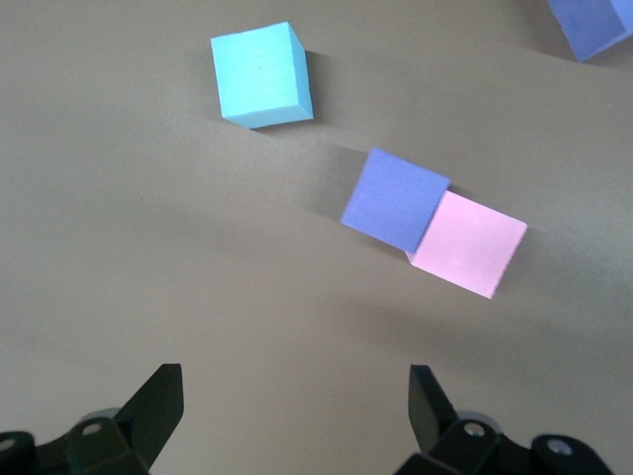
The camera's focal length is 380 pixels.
Is the tool tip left of the cube at <469, 244>? (Y/N)
Answer: Y
Looking down the gripper's axis, how far ahead of the tips is the light blue foam block at <594, 25> (millimeters)?
Answer: 119 millimetres
Tell me the horizontal and vertical moves to align the end effector with the light blue foam block at <594, 25>. Answer in millimeters.
Answer: 201 millimetres to the right / 203 millimetres up
Operator here: in the gripper camera, should I jog up or down to aim at the cube at <469, 244>?
Answer: up
Would the cube at <469, 244> remain out ahead of the end effector after it moves 200 millimetres forward? (Y/N)
Answer: N
